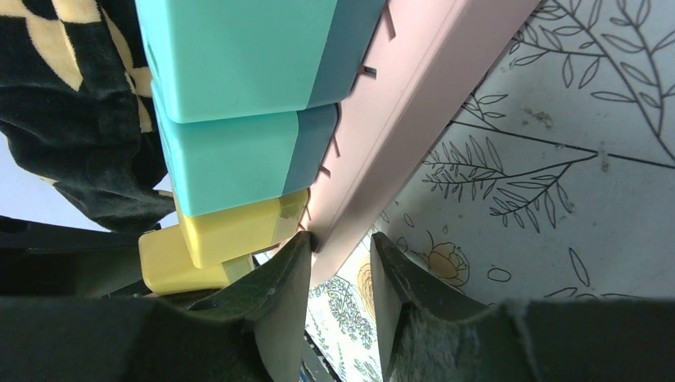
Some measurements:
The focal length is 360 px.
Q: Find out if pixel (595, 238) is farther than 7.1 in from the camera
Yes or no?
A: no
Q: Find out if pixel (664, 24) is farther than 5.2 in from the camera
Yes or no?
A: no
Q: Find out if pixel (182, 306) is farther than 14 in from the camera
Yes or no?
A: no
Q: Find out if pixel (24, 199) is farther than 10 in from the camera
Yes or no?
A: yes
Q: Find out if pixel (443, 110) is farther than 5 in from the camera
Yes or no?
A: no
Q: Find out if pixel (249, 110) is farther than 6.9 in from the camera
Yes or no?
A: no
